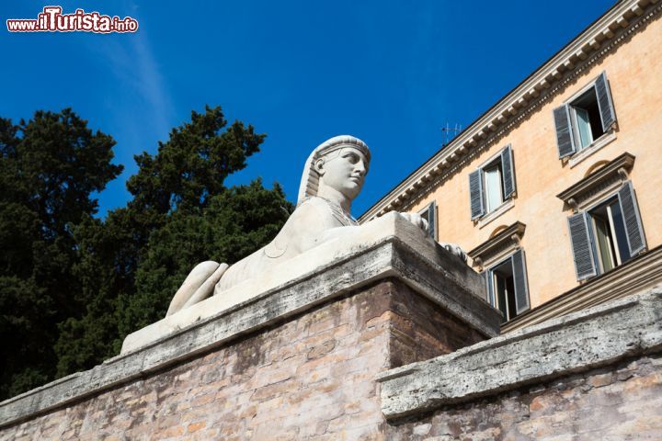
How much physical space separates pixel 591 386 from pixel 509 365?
44 centimetres

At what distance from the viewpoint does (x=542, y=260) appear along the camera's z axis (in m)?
15.1

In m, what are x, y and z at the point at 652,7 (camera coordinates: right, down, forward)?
(7.16, -4.74, 15.05)

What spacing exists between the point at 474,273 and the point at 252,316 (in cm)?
186

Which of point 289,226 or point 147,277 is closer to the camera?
point 289,226

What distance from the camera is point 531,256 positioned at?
15.5 metres

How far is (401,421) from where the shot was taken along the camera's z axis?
3992 mm

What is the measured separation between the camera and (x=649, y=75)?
14.6 metres

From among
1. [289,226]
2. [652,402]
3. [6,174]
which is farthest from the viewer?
[6,174]

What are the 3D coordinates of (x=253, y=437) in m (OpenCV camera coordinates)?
(-0.54, 1.52, 4.72)

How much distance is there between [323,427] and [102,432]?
277 cm

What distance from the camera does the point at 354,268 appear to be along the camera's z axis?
492cm

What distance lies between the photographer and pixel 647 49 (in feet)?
49.1

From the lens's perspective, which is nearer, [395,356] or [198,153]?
[395,356]

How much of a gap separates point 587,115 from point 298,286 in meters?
13.2

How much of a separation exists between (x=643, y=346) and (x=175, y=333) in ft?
13.4

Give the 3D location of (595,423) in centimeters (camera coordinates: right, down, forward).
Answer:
(125, 96, 320)

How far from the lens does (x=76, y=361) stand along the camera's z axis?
49.8 ft

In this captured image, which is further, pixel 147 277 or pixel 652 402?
pixel 147 277

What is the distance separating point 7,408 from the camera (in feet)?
25.3

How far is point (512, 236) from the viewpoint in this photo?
52.9ft

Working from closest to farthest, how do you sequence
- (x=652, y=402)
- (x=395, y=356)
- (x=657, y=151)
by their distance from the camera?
(x=652, y=402) < (x=395, y=356) < (x=657, y=151)

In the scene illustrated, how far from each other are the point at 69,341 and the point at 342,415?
13.2m
